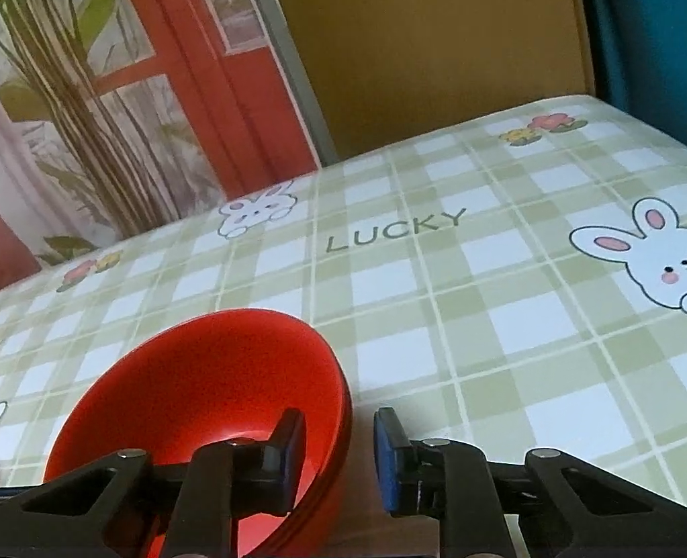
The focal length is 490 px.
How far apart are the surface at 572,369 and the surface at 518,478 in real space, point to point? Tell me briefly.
Estimated: 12.7 centimetres.
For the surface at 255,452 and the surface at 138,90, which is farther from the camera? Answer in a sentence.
I think the surface at 138,90.
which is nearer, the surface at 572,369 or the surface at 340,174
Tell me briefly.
The surface at 572,369, it seems.
